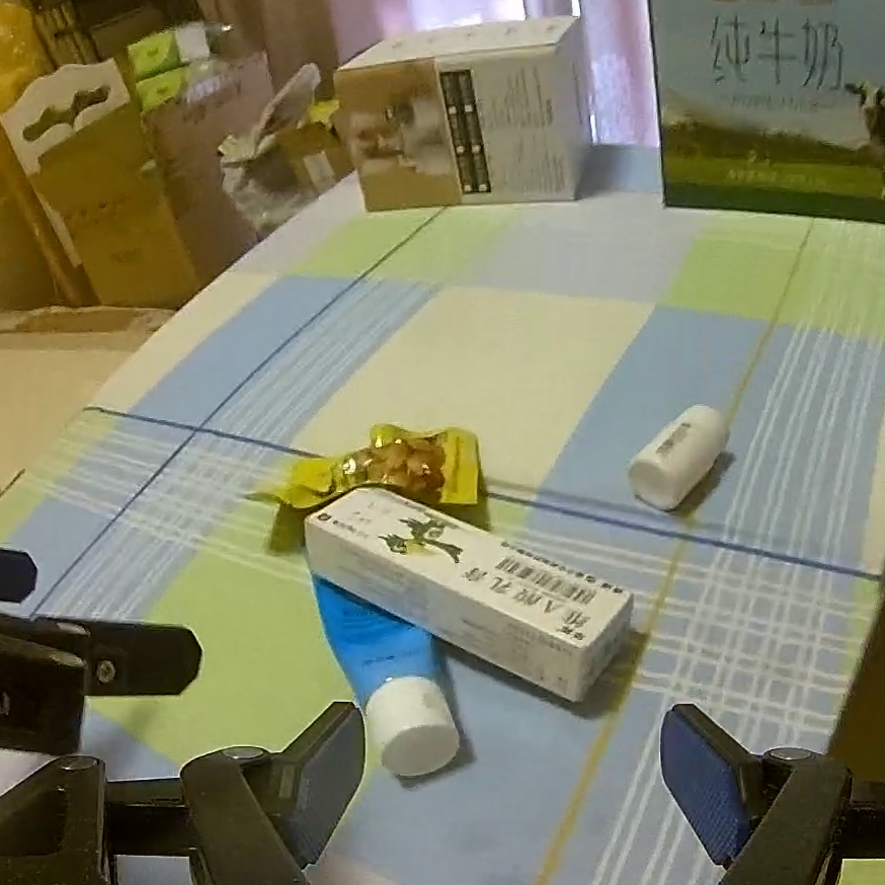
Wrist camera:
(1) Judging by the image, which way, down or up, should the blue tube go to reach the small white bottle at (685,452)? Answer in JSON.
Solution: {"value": "up"}
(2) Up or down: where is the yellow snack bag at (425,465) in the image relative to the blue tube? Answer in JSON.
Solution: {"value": "up"}
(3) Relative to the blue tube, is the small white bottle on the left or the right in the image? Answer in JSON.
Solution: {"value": "right"}
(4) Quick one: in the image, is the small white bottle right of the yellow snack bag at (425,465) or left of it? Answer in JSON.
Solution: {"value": "right"}
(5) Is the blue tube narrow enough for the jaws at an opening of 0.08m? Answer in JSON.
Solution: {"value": true}
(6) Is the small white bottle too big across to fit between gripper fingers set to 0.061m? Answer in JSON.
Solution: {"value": false}
